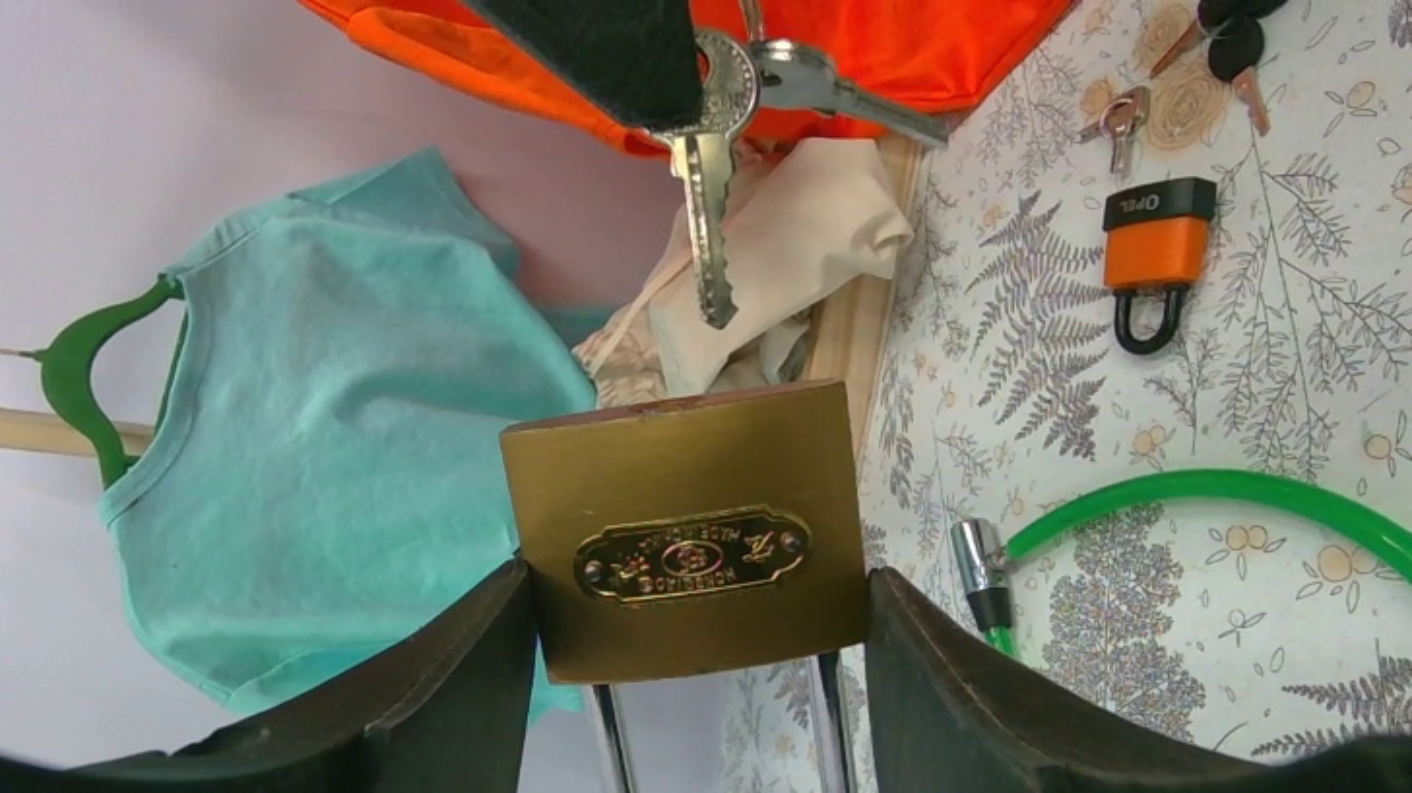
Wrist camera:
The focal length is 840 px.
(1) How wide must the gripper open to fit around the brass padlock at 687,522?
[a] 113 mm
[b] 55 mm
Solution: [b] 55 mm
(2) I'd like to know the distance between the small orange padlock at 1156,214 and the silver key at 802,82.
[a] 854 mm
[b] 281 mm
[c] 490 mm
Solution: [b] 281 mm
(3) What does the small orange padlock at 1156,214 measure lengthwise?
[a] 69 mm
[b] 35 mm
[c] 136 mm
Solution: [a] 69 mm
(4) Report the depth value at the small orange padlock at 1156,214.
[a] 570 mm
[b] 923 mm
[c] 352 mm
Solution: [c] 352 mm
